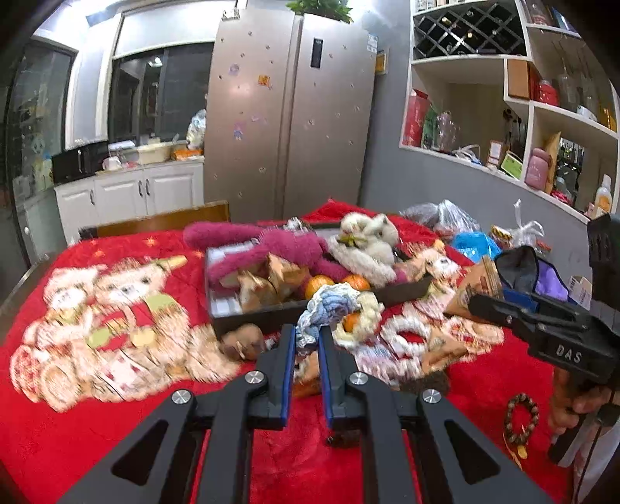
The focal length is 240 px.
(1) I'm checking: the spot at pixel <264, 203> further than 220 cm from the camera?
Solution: no
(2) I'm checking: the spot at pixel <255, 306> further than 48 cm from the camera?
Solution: no
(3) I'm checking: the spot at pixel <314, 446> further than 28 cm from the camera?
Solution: no
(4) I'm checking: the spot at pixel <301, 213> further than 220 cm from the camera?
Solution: no
